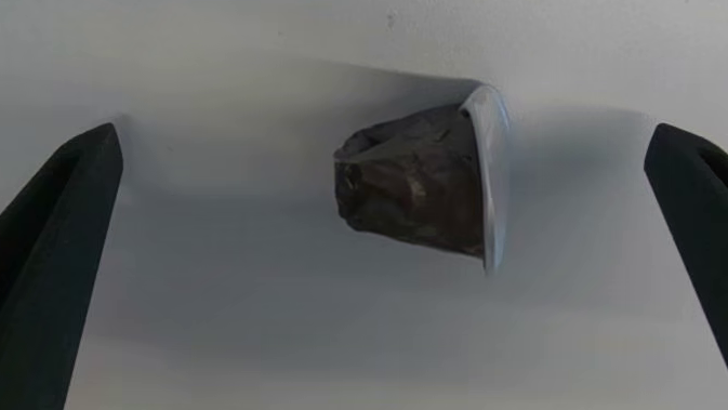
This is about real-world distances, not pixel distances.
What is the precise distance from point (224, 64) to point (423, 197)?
0.153ft

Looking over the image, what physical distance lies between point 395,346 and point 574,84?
0.067 meters

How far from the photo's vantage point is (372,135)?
12.7cm

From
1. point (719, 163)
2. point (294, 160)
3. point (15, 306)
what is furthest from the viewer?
point (294, 160)

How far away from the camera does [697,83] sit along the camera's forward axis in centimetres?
13.8

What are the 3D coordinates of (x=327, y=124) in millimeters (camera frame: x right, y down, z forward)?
(-7, -16, 135)

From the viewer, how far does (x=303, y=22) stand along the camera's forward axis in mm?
128

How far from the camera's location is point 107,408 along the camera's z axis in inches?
6.10

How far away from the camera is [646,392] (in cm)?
16.5

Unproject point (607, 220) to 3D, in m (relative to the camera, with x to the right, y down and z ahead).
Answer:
(0.051, 0.003, 0.148)

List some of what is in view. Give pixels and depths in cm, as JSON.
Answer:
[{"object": "coffee capsule", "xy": [421, 179], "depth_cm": 11.2}]

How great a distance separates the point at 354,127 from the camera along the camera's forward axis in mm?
136

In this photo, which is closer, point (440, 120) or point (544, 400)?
point (440, 120)

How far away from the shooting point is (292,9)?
127 millimetres

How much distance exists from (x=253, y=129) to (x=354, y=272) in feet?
0.121

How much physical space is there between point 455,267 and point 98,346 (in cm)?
7.8

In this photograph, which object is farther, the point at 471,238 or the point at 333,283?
the point at 333,283

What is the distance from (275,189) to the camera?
0.139 metres
